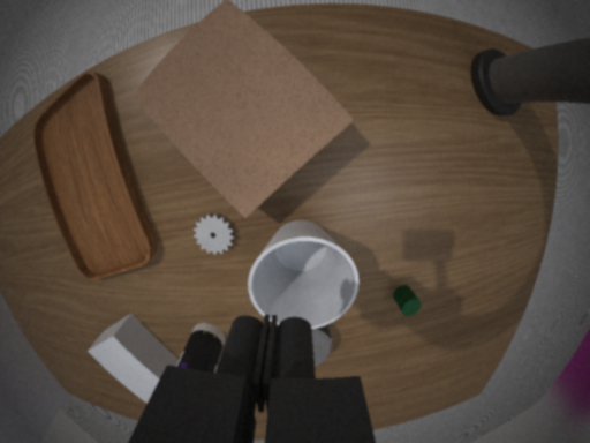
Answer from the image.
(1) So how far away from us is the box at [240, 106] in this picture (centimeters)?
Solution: The depth is 18.2 cm.
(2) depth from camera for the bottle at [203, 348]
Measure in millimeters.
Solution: Looks like 267 mm.
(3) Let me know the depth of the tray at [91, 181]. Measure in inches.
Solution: Somewhere near 9.6 in.
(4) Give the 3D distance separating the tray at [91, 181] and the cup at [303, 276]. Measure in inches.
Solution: 11.9 in
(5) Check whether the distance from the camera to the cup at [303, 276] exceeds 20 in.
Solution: nope
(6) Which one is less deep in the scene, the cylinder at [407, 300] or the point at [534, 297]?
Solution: It looks like the cylinder at [407, 300] is nearer.
